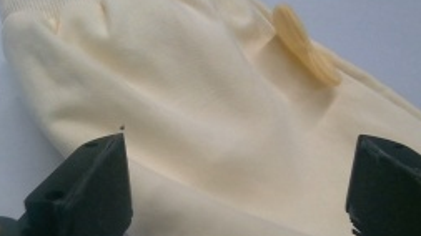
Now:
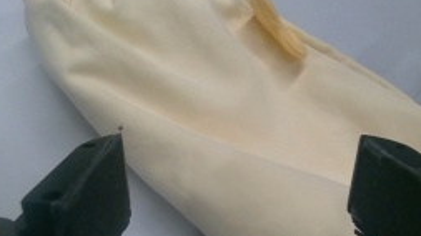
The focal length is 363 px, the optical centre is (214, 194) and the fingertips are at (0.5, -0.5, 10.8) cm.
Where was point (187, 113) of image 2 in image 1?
[195, 165]
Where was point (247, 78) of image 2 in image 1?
[264, 115]
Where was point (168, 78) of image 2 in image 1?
[173, 124]
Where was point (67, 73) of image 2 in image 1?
[51, 119]
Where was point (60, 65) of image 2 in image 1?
[43, 108]
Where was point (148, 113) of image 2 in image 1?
[148, 172]
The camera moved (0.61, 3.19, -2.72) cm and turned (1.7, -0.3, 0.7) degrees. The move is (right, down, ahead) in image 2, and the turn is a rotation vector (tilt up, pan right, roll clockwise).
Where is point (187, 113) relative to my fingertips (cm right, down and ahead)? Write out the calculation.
Match in image 1: (195, 165)
Lens distortion: small
Corrected for the turn = (195, 165) rotated by (-1.7, 0.3, -0.7) degrees = (197, 176)
Shift in y = 176 − 113 = 63 px
Pixels from centre = 176 − 194 = -18 px
Depth = (focal length × move down − pixels from centre × move ahead) ÷ shift = (363 × 3.19 − (-18) × (-2.72)) ÷ 63 = (1157.97 − 48.96) ÷ 63 = 1109.01 ÷ 63 = 17.6 cm
Right of the camera = (x − centre x) × depth ÷ focal length = (187 − 214) × 17.6 ÷ 363 = -1.3 cm
Down from the camera = (y − centre y) × depth ÷ focal length = (113 − 194) × 17.6 ÷ 363 = -3.9 cm
From the fingertips = (right, down, depth) − fingertips = (-1.3, -3.9, 17.6) − (0.5, -0.5, 10.8) = (-1.8, -3.4, 6.8) cm
Between the fingers? no
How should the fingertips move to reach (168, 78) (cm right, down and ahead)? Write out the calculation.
Match in image 1: (173, 124)
Lens distortion: small
Corrected for the turn = (173, 124) rotated by (-1.7, 0.3, -0.7) degrees = (174, 136)
Shift in y = 136 − 78 = 58 px
Pixels from centre = 136 − 194 = -58 px
Depth = (focal length × move down − pixels from centre × move ahead) ÷ shift = (363 × 3.19 − (-58) × (-2.72)) ÷ 58 = (1157.97 − 157.76) ÷ 58 = 1000.21 ÷ 58 = 17.2 cm
Right of the camera = (x − centre x) × depth ÷ focal length = (168 − 214) × 17.2 ÷ 363 = -2.2 cm
Down from the camera = (y − centre y) × depth ÷ focal length = (78 − 194) × 17.2 ÷ 363 = -5.5 cm
From the fingertips = (right, down, depth) − fingertips = (-2.2, -5.5, 17.2) − (0.5, -0.5, 10.8) = (-2.7, -5.0, 6.4) cm
Between the fingers? no
